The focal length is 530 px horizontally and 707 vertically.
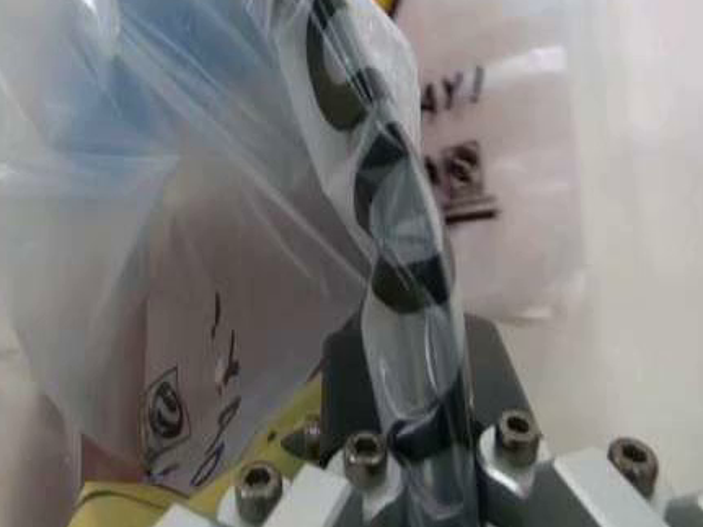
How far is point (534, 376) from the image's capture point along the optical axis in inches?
15.81

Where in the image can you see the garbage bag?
(199, 190)

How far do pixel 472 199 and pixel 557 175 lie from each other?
5.4 cm

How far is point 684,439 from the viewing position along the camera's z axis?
0.40 m

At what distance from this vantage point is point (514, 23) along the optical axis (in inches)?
12.77

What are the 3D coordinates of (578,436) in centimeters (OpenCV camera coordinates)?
(17.6, 10.1, 40.8)

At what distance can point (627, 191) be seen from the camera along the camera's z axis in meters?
0.36

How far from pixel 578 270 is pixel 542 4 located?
13.2 centimetres

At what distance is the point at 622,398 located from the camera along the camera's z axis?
1.293 feet

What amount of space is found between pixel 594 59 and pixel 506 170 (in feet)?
0.24

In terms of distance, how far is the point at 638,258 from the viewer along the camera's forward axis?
0.37 metres

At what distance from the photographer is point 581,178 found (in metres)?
0.35

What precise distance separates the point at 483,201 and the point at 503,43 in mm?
76

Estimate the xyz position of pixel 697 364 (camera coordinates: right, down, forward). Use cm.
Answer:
(24.8, 5.5, 37.9)

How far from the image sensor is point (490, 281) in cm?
37.5
